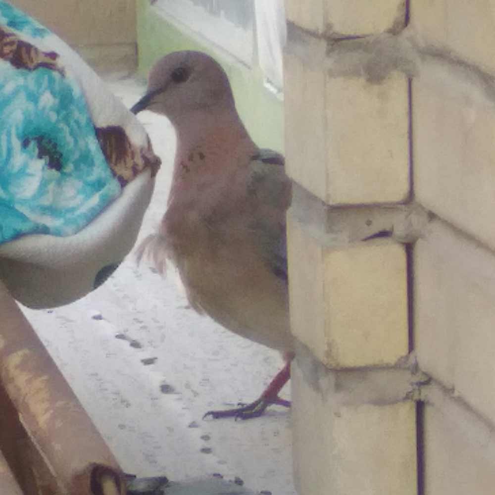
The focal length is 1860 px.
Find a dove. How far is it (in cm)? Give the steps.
Position in the image: (222, 212)
Opposite edges: (183, 51), (270, 402)
Size in pixels = sqrt((270 - 183)^2 + (402 - 51)^2) = 362 px
True size: about 17.0 cm
Depth = focal length * true size / size in pixels = 1860 * 17.0 / 362 = 87.3 cm
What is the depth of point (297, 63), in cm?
66.5
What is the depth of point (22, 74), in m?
0.719
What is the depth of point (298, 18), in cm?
65.9
